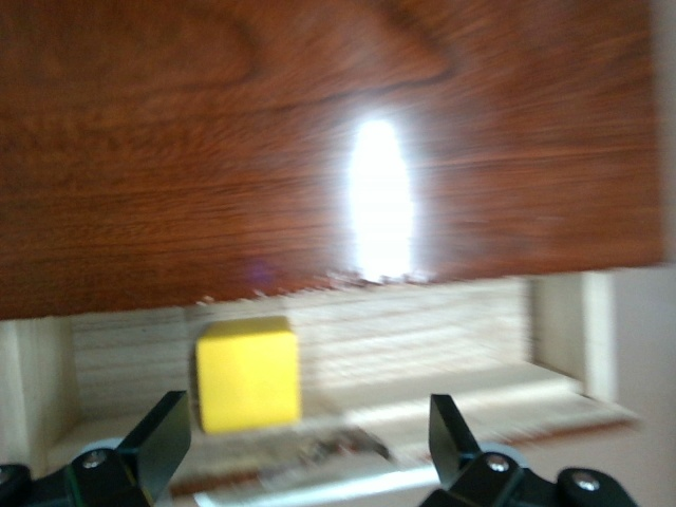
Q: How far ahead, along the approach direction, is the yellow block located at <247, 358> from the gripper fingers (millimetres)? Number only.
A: 43
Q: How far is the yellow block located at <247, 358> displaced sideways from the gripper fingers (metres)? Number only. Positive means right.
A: -0.036
